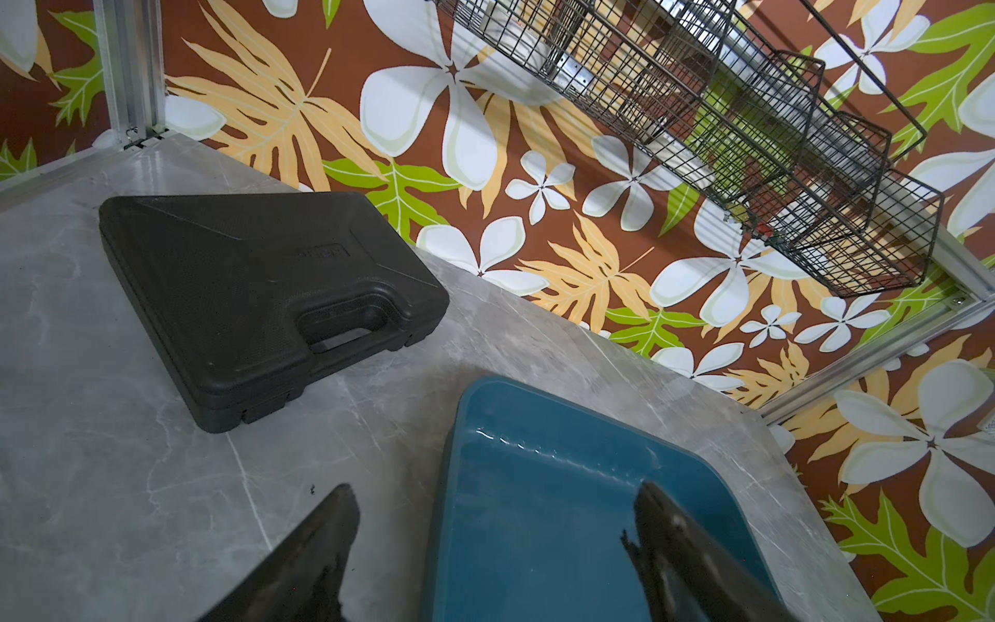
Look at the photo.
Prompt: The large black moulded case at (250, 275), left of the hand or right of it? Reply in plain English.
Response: In this image, the large black moulded case at (250, 275) sits on the gripper's left.

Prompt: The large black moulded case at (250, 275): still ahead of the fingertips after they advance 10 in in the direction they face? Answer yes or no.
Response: no

